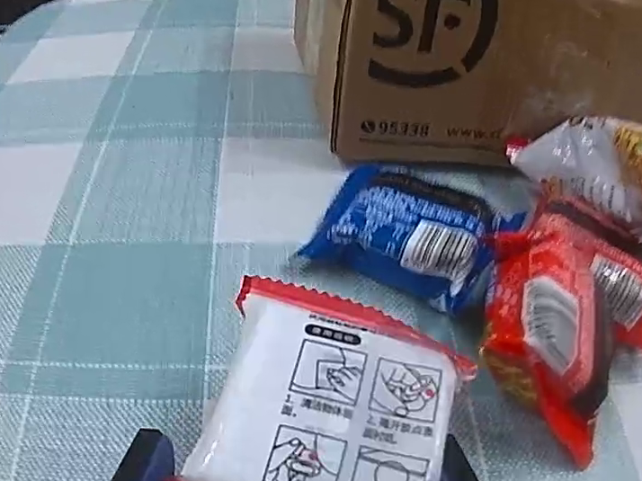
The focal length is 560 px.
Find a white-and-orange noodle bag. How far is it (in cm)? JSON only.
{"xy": [628, 168], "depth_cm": 21.9}
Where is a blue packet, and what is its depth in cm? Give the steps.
Pixel: (407, 240)
Endpoints: (330, 205), (490, 265)
Size in the image = √((490 - 330)² + (265 - 205)²) = 171 px
True size ≈ 7.6 cm
Depth = focal length × true size / size in the image = 560 × 7.6 / 171 = 24.9 cm
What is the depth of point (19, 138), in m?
0.313
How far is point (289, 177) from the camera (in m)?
0.297
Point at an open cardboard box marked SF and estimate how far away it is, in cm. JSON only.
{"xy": [493, 51], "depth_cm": 24.9}
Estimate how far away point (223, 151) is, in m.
0.309
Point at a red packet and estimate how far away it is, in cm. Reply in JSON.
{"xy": [569, 325], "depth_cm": 18.6}
